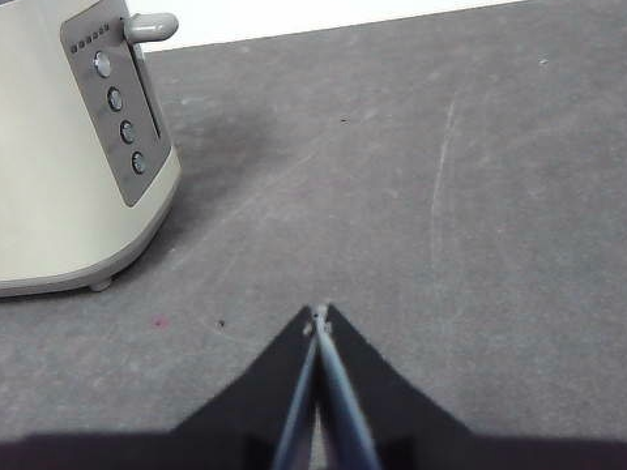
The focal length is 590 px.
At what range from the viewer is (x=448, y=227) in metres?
0.366

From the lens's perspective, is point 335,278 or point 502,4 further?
point 502,4

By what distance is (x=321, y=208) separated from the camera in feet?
1.340

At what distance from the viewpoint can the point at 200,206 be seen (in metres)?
0.435

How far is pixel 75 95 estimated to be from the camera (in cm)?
30.9

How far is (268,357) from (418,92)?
478 millimetres

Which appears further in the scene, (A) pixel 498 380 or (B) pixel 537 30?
(B) pixel 537 30

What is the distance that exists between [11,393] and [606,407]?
285 millimetres

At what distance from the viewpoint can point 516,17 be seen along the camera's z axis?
668 mm

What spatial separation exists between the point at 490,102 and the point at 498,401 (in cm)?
31.1

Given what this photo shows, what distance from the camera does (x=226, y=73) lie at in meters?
0.671

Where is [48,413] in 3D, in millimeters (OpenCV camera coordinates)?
(-130, 88, 298)

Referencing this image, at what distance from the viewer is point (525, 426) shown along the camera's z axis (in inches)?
9.78

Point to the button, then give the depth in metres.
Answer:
(102, 64), 0.330 metres

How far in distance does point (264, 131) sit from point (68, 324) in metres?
0.249

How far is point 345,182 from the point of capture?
1.417ft

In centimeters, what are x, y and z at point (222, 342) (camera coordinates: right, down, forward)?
(-4.8, 5.7, 31.7)

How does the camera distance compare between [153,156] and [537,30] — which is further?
[537,30]
